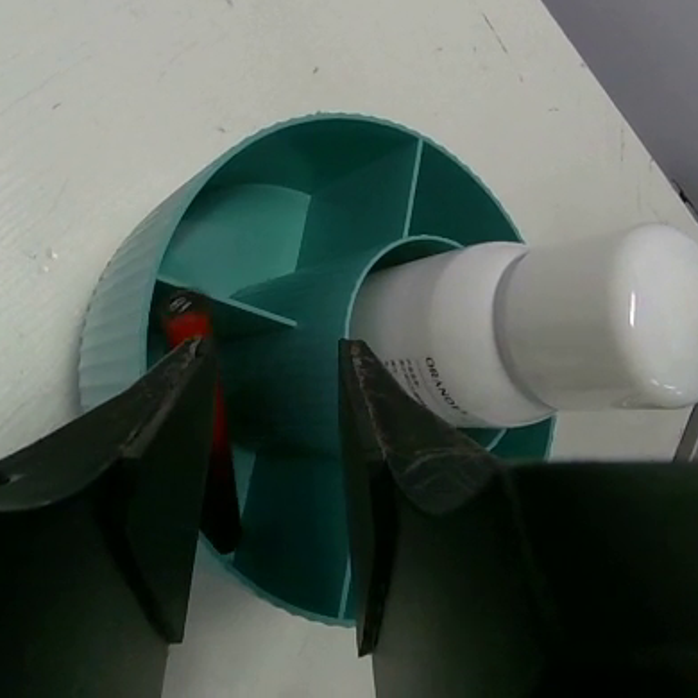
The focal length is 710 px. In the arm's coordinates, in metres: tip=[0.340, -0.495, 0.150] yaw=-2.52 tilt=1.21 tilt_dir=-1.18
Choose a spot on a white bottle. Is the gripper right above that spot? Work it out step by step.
White bottle: at (498, 331)
Spot straight below the gripper: (100, 398)
Gap right in the picture ~ 0.037 m
Gap up in the picture ~ 0.004 m
Picture right, in the arm's axes = (cos(yaw), sin(yaw)) = (cos(-2.52), sin(-2.52)) = (-0.813, -0.582)
Picture up, in the arm's axes = (-sin(yaw), cos(yaw)) = (0.582, -0.813)
Move = gap right * picture right + gap up * picture up = 0.037 * (-0.813, -0.582) + 0.004 * (0.582, -0.813) = (-0.028, -0.025) m
New position = tip + move = (0.340, -0.495) + (-0.028, -0.025) = (0.312, -0.520) m
Distance to move = sqrt((-0.028)**2 + (-0.025)**2) = 0.038 m
Lined up (within 0.02 m)? 0.038 >= 0.02, so no
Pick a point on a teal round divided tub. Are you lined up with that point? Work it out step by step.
Teal round divided tub: at (331, 197)
Spot straight below the gripper: (100, 398)
Gap right in the picture ~ 0.069 m
Gap up in the picture ~ 0.075 m
Picture right, in the arm's axes = (cos(yaw), sin(yaw)) = (cos(-2.52), sin(-2.52)) = (-0.813, -0.582)
Picture up, in the arm's axes = (-sin(yaw), cos(yaw)) = (0.582, -0.813)
Move = gap right * picture right + gap up * picture up = 0.069 * (-0.813, -0.582) + 0.075 * (0.582, -0.813) = (-0.012, -0.101) m
New position = tip + move = (0.340, -0.495) + (-0.012, -0.101) = (0.328, -0.596) m
Distance to move = sqrt((-0.012)**2 + (-0.101)**2) = 0.102 m
Lined up (within 0.02 m)? 0.102 >= 0.02, so no
